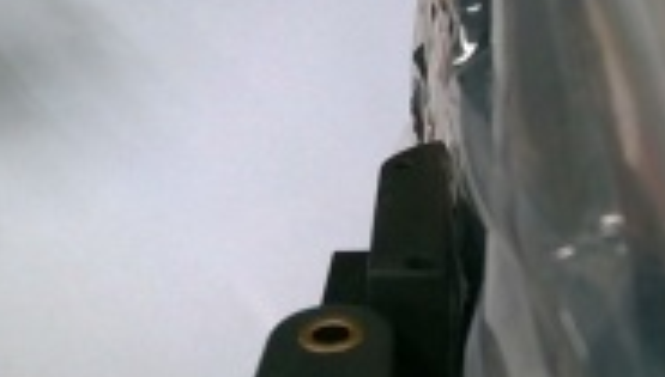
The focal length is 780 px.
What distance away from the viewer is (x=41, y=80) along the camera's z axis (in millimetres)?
528

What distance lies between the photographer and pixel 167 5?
57.2cm

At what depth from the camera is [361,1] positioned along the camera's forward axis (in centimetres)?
56.7

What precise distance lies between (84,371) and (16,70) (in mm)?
230

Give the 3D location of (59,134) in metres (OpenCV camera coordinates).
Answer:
(-0.162, -0.033, 0.498)

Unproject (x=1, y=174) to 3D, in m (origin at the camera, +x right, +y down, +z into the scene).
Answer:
(-0.188, -0.009, 0.482)

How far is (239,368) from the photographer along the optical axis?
0.396 m

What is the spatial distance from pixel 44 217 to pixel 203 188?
0.086 metres

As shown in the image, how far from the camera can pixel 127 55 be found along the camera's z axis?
0.540 meters

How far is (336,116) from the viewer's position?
0.497m

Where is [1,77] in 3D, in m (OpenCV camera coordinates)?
(-0.210, -0.073, 0.533)

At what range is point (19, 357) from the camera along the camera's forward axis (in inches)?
16.16

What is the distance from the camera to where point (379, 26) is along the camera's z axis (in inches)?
21.62

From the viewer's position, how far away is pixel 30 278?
437mm
